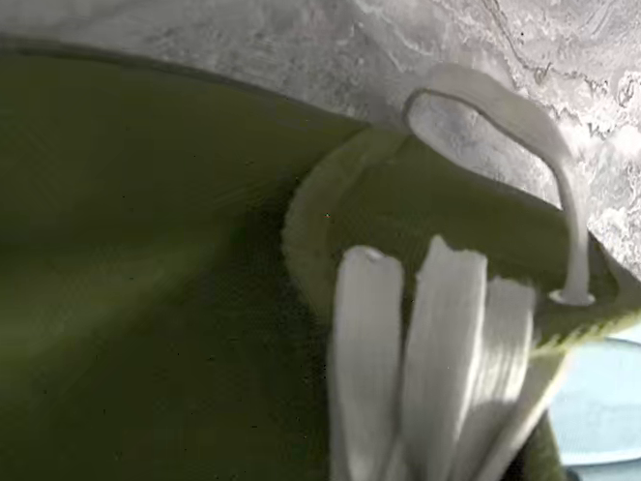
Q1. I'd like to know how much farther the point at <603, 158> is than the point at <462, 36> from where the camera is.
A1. about 7.7 centimeters

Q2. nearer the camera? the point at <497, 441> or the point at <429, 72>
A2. the point at <497, 441>

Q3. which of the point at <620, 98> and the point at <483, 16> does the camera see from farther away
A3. the point at <620, 98>

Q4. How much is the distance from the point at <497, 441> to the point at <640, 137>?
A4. about 27.8 centimeters

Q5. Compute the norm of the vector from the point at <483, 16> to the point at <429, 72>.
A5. about 3.4 centimeters

